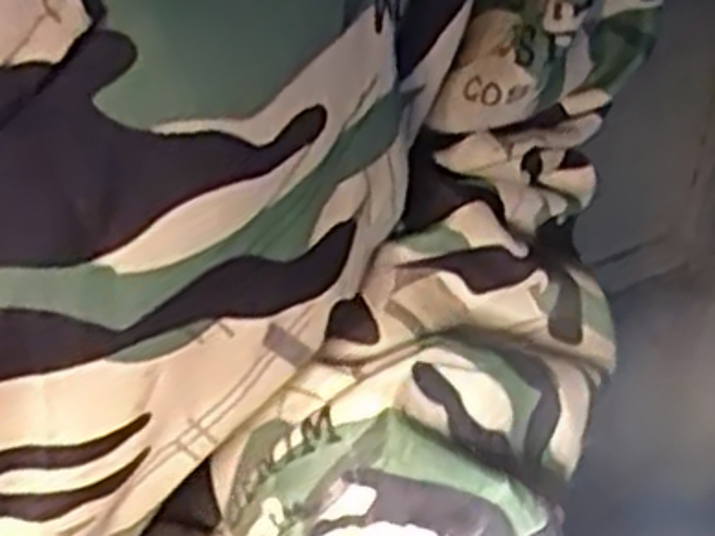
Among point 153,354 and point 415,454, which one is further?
point 415,454

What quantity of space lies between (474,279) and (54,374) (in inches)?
7.04

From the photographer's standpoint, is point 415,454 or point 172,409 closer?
point 172,409

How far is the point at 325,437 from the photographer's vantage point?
31.9cm

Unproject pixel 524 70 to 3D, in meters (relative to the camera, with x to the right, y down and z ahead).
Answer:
(0.047, -0.055, 0.338)

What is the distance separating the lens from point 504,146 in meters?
0.39

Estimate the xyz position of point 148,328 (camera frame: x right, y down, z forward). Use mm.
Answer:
(-42, 13, 254)

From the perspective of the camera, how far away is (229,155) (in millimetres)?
240

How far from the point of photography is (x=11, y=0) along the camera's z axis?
21.2cm

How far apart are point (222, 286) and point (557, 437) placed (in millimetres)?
171

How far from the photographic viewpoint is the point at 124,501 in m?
0.29

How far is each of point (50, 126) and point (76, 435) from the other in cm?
7.0

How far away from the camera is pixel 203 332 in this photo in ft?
0.88

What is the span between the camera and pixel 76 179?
232 mm

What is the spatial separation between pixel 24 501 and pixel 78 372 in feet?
0.11

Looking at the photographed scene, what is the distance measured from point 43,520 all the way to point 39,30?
110 mm

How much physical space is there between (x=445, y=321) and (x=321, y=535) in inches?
3.72

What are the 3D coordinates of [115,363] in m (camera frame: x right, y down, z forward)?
(-0.049, 0.020, 0.255)

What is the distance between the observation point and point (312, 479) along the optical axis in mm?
318

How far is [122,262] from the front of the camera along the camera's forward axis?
24.2 centimetres
